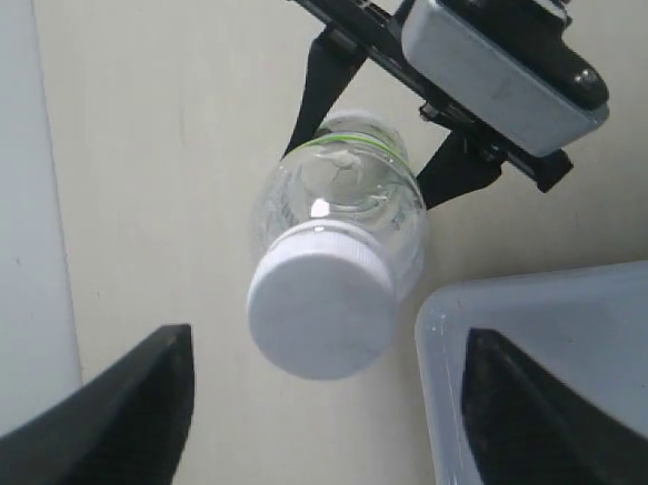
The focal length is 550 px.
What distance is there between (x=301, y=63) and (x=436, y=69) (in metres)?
0.23

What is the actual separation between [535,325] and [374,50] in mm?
184

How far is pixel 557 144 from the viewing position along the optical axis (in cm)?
19.0

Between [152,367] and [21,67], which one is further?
[21,67]

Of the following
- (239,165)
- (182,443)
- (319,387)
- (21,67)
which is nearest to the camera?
(182,443)

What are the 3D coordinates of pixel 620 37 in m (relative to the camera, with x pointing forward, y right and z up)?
(0.312, 0.171, 0.118)

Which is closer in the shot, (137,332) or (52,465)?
(52,465)

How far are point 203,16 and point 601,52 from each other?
0.29 metres

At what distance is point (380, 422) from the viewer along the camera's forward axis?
0.36m

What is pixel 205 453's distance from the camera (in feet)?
1.35

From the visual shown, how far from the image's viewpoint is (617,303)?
0.31 m

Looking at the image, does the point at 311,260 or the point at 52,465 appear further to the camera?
the point at 311,260

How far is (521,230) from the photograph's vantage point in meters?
0.33

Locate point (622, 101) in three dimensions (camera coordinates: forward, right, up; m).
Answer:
(0.311, 0.170, 0.081)

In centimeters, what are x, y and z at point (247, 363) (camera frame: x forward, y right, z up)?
(40.2, -5.6, -8.8)

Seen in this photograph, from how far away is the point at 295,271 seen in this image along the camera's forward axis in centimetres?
13.7

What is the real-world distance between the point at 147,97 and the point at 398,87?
21.4 cm

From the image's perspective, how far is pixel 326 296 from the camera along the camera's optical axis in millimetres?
139

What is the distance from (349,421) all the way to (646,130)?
25.2 cm

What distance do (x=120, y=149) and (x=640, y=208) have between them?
1.259ft

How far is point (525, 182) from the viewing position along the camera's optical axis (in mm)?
331

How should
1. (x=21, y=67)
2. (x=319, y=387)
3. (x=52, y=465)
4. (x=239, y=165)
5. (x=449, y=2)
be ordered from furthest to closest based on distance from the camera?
1. (x=21, y=67)
2. (x=239, y=165)
3. (x=319, y=387)
4. (x=449, y=2)
5. (x=52, y=465)

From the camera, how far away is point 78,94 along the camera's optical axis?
0.48 meters
